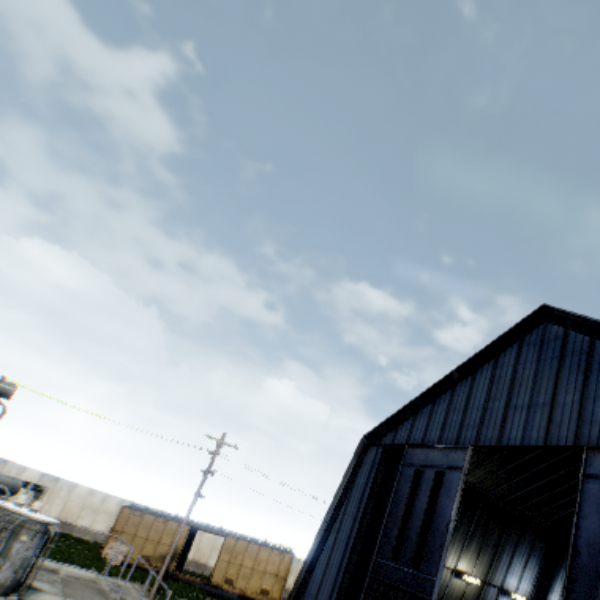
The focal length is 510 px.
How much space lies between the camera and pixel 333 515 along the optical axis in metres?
27.6

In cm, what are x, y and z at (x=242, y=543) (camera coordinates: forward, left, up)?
(3659, 382, -1789)

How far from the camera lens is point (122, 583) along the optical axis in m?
29.7

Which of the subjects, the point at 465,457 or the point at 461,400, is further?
the point at 461,400

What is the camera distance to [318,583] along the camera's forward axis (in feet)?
84.0

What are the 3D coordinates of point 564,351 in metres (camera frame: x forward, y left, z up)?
(18.77, -10.71, -2.16)

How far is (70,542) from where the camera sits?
38.5 meters

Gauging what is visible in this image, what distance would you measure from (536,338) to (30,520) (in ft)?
70.2

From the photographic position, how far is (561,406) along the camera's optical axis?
17523 mm

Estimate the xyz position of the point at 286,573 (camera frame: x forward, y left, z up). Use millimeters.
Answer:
(35576, 670, -19829)

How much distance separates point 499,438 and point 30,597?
19.9 metres

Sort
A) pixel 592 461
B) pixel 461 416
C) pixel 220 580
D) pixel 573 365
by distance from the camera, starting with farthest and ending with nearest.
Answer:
pixel 220 580 → pixel 461 416 → pixel 573 365 → pixel 592 461

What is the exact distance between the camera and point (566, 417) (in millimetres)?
17084

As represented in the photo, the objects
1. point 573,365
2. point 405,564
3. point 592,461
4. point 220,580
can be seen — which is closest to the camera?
point 592,461

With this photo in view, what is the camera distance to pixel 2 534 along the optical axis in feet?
67.4

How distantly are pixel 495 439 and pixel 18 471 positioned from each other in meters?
36.3

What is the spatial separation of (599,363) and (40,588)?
2510cm

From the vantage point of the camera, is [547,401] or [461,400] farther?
[461,400]

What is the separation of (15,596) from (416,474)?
1670 cm

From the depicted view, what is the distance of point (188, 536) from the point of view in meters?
39.7

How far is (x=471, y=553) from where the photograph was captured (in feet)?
100

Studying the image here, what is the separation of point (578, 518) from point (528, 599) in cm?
2289

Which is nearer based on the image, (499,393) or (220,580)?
(499,393)
